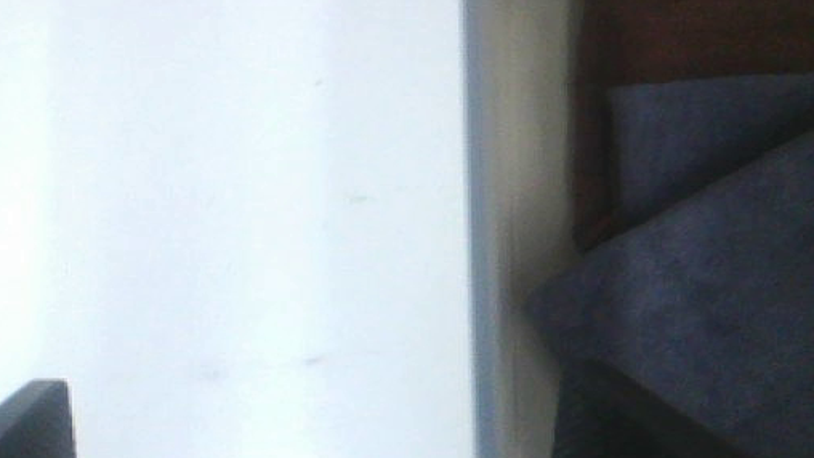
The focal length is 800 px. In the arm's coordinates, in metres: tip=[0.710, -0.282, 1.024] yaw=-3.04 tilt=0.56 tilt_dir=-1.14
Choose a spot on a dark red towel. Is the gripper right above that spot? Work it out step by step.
Dark red towel: pixel (696, 10)
Going straight down, the gripper lands at: (402, 375)
Offset right in the picture ≈ 0.135 m
Offset up in the picture ≈ 0.165 m
Picture right, in the arm's axes = (cos(yaw), sin(yaw)) = (cos(-3.04), sin(-3.04)) = (-0.995, -0.101)
Picture up, in the arm's axes = (-sin(yaw), cos(yaw)) = (0.101, -0.995)
Move = offset right × picture right + offset up × picture up = 0.135 × (-0.995, -0.101) + 0.165 × (0.101, -0.995) = (-0.118, -0.178) m
Target = tip + move = (0.710, -0.282) + (-0.118, -0.178) = (0.592, -0.460) m
Length of the move = √((-0.118)² + (-0.178)²) = 0.214 m
Lined up (within 0.02 m)? 0.214 ≥ 0.02, so no
